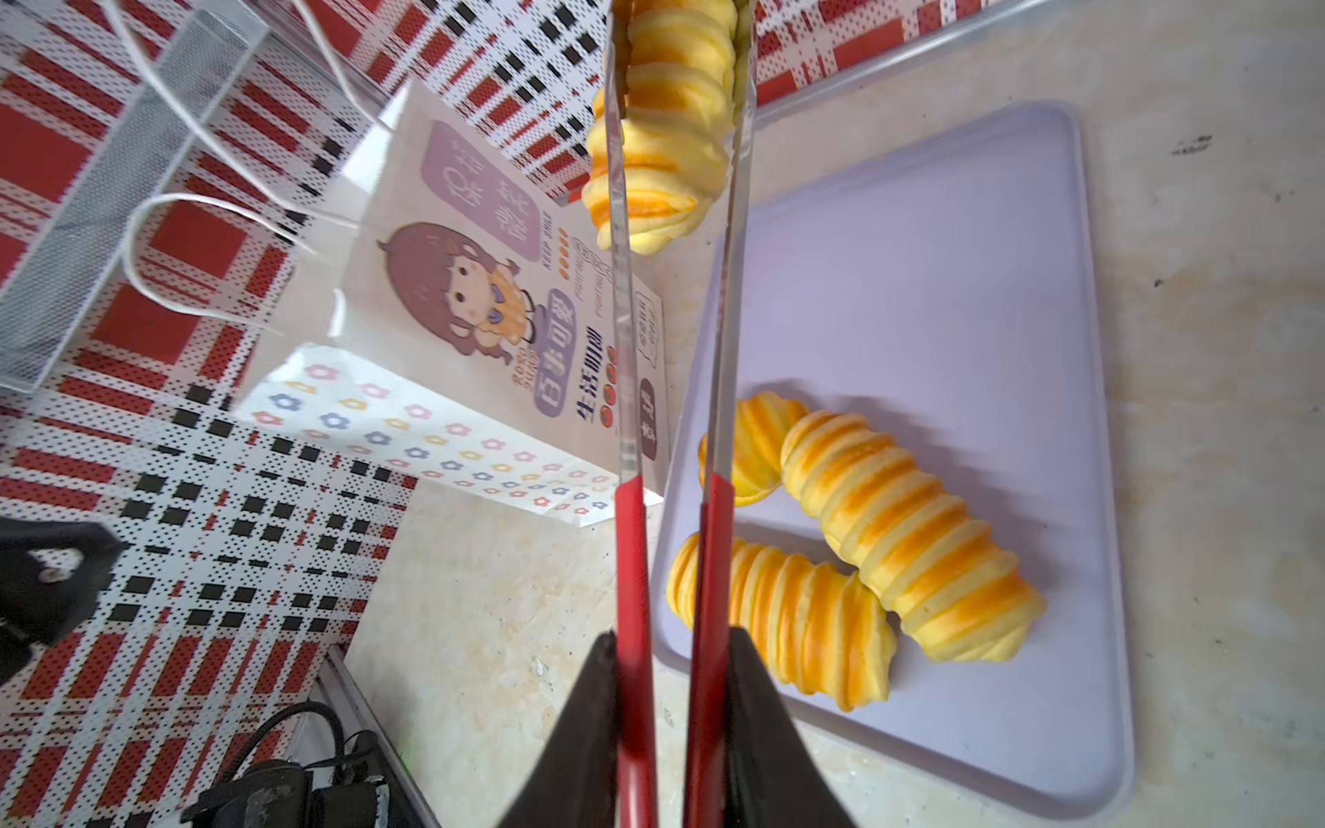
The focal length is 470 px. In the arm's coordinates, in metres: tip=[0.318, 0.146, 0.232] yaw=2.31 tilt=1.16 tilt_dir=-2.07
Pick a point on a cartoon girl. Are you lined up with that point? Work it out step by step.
Cartoon girl: pixel (457, 291)
Where the gripper would land if lowered straight down: (920, 704)
Error right in the picture: about -0.141 m
Error up in the picture: about 0.184 m
Picture right, in the arm's axes = (cos(yaw), sin(yaw)) = (cos(2.31), sin(2.31)) = (-0.674, 0.739)
Picture up, in the arm's axes = (-sin(yaw), cos(yaw)) = (-0.739, -0.674)
Move = error right * picture right + error up * picture up = -0.141 * (-0.674, 0.739) + 0.184 * (-0.739, -0.674) = (-0.041, -0.228) m
New position = tip + move = (0.318, 0.146) + (-0.041, -0.228) = (0.277, -0.082) m
Distance to move = sqrt((-0.041)^2 + (-0.228)^2) = 0.232 m
Lined up (within 0.02 m)? 0.232 >= 0.02, so no
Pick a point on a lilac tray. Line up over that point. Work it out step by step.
Lilac tray: pixel (918, 314)
Where the gripper would land if lowered straight down: (920, 704)
Error right in the picture: about 0.061 m
Error up in the picture: about 0.205 m
Picture right, in the arm's axes = (cos(yaw), sin(yaw)) = (cos(2.31), sin(2.31)) = (-0.674, 0.739)
Picture up, in the arm's axes = (-sin(yaw), cos(yaw)) = (-0.739, -0.674)
Move = error right * picture right + error up * picture up = 0.061 * (-0.674, 0.739) + 0.205 * (-0.739, -0.674) = (-0.193, -0.093) m
New position = tip + move = (0.318, 0.146) + (-0.193, -0.093) = (0.125, 0.053) m
Distance to move = sqrt((-0.193)^2 + (-0.093)^2) = 0.214 m
Already lined up (within 0.02 m)? 0.214 >= 0.02, so no
